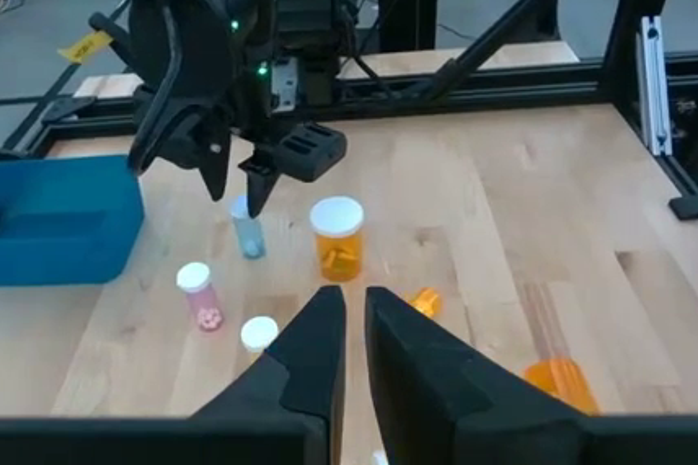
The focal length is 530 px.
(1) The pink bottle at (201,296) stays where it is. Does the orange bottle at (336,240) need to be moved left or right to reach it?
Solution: left
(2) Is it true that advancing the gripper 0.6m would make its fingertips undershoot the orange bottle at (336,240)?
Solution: no
